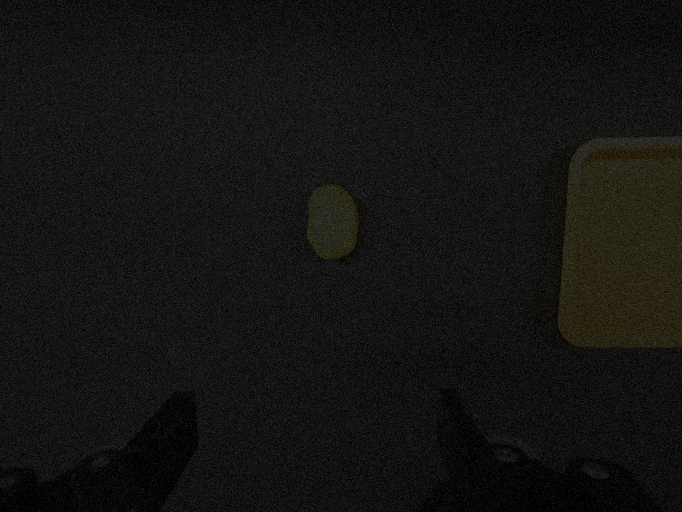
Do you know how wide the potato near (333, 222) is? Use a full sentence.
The estimated width of the potato near (333, 222) is 2.6 inches.
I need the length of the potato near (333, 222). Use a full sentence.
In the real world, the longest dimension of the potato near (333, 222) is about 3.7 inches.
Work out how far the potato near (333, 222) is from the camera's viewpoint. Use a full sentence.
The distance from the camera to the potato near (333, 222) is 19.8 inches.
